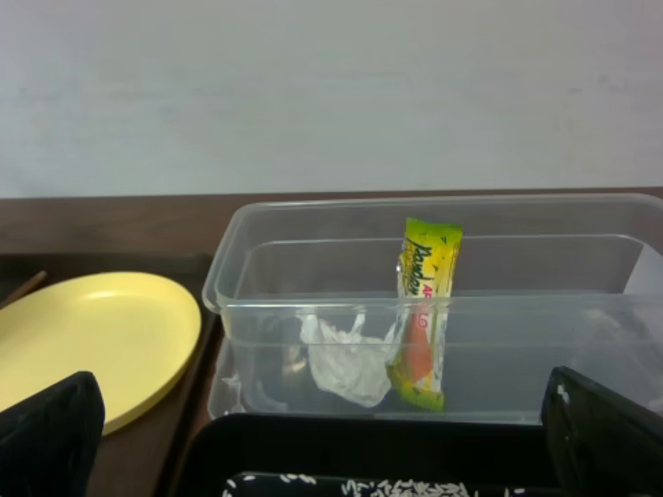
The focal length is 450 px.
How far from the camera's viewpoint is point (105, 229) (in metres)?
0.539

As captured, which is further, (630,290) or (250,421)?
(630,290)

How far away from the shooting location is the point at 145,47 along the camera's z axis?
20.95 inches

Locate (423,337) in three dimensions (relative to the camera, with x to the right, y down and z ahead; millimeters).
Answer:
(51, 49, 251)

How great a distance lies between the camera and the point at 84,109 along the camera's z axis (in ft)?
1.869

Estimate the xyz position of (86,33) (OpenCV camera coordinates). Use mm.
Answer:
(-297, -260, 525)

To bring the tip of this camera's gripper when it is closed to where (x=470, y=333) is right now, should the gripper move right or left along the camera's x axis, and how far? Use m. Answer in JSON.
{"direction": "right", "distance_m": 0.080}

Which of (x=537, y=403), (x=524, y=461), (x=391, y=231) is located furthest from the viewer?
(x=391, y=231)

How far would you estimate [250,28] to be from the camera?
0.520 m

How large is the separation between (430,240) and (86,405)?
27.2 centimetres

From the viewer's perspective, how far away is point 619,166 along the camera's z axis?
594 millimetres

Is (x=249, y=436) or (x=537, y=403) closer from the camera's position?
(x=249, y=436)

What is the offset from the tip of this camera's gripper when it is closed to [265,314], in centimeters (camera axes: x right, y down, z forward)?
(-3.2, 0.1, 14.9)

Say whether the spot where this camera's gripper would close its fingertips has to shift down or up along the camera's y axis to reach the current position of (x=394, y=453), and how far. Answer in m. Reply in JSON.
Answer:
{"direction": "down", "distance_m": 0.080}

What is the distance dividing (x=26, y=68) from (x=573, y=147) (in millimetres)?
703

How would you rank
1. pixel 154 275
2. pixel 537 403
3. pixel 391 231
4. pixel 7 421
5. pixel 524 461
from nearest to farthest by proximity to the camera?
pixel 7 421 < pixel 524 461 < pixel 537 403 < pixel 391 231 < pixel 154 275

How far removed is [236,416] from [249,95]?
0.425 m

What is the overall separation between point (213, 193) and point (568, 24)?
18.99 inches

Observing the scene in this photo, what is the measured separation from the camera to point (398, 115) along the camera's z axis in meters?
0.566

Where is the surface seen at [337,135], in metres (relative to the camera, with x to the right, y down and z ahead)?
(0.007, -0.146, 0.582)

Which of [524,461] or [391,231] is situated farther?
[391,231]

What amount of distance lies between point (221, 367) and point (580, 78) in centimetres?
52.3

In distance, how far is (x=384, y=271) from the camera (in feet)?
1.225

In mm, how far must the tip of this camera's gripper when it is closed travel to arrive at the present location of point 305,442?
175

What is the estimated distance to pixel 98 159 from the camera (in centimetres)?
60.3

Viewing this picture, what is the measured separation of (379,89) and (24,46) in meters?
0.442

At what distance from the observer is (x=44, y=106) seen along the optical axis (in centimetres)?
56.9
